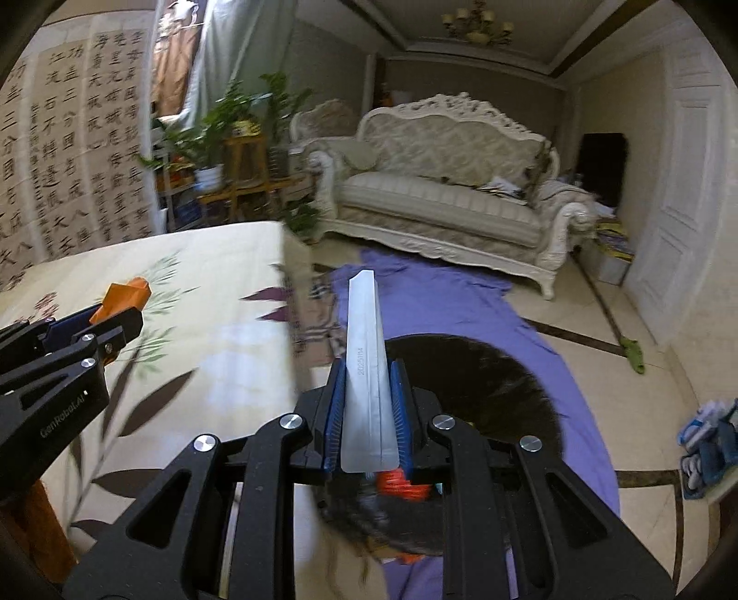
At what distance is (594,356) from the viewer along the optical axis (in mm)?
1132

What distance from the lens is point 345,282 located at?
152.3 centimetres

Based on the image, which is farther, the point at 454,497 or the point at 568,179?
the point at 568,179

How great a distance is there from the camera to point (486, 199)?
148.8 cm

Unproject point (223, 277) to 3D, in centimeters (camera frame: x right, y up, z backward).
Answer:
(-18.2, 2.6, -32.4)

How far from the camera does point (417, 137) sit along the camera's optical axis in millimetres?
1964

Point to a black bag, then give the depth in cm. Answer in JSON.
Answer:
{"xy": [485, 383], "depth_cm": 35.7}

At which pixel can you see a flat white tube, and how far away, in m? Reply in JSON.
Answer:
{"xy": [367, 369], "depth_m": 0.117}

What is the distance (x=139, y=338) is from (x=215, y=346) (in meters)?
0.098

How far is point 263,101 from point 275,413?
1.545m

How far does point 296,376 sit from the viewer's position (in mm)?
229

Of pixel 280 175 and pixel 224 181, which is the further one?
pixel 280 175

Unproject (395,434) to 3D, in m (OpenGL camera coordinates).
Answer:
(0.010, -0.051, -0.098)

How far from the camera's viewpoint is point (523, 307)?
145.6 cm

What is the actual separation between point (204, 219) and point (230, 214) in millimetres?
381

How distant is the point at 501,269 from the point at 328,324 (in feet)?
3.559

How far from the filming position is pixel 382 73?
14.045 feet

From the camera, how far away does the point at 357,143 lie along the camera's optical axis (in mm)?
1993

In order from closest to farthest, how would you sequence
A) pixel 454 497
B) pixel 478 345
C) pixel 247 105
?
pixel 454 497, pixel 478 345, pixel 247 105
